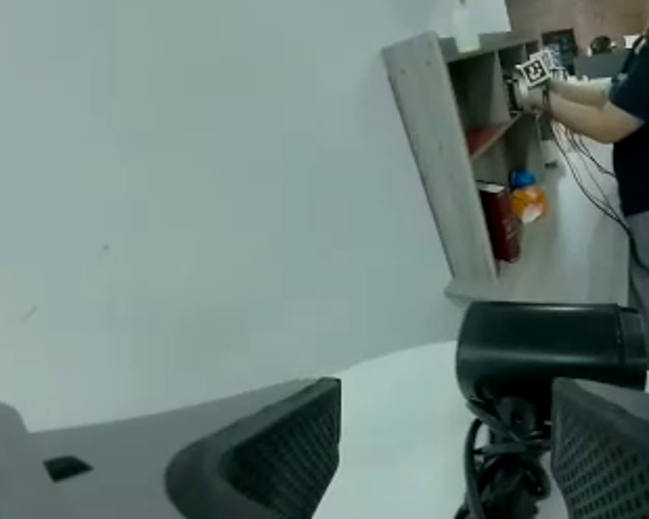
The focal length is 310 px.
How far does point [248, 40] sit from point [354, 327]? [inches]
20.4 inches
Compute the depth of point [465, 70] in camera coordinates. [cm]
That's 72.5 centimetres.
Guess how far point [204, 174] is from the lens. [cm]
Looks like 42.5 centimetres.
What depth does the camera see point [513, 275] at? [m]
Approximately 0.719 metres.
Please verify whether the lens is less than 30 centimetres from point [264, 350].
no
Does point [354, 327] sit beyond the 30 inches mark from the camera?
no
